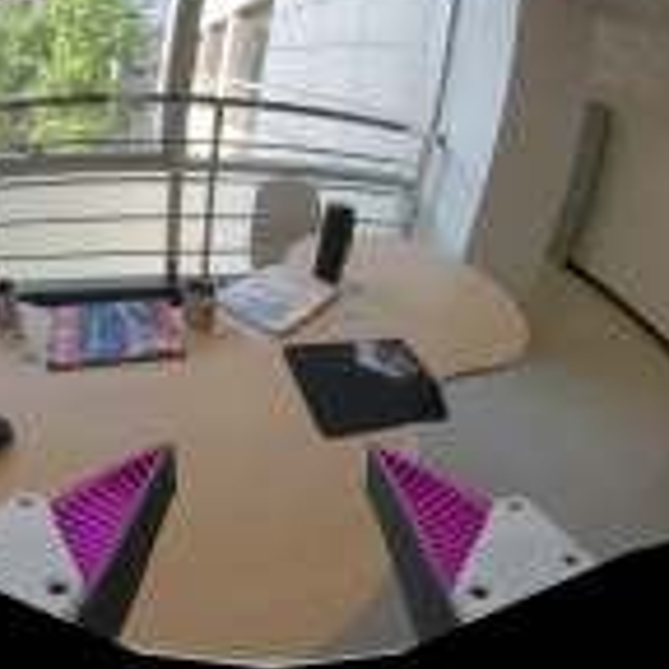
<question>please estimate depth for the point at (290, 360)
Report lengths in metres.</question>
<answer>It's roughly 0.805 metres from the lens.</answer>
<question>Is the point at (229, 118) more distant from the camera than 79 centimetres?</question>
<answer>yes</answer>
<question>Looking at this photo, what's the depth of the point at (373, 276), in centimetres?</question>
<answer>122.2 centimetres, roughly.</answer>
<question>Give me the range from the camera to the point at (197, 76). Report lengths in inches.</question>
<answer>That's 65.4 inches.</answer>
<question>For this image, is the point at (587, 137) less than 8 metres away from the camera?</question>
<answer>yes</answer>
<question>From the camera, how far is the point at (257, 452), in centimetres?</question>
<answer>That's 60.3 centimetres.</answer>
